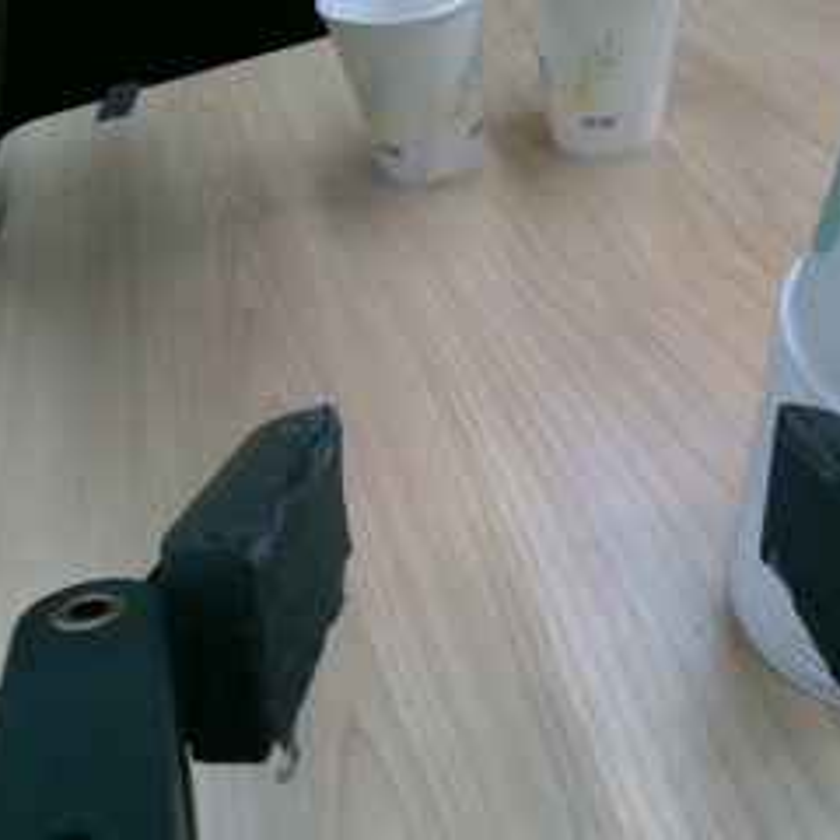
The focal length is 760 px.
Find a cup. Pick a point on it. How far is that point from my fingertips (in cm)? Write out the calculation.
Where the fingertips would meet: at (554, 477), depth: about 11.2 cm
Cup: at (603, 36), depth: about 31.4 cm
Forward = object depth - fingertip depth = 31.4 - 11.2 = 20.2 cm
Right of the fingertips: about 3.7 cm
Down from the fingertips: about -16.8 cm
Distance = sqrt(forward^2 + right^2 + down^2) = sqrt(20.2^2 + 3.7^2 + (-16.8)^2) = 26.5 cm
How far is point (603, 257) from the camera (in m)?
0.31
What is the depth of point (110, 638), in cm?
6.4
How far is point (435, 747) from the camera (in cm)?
18.9
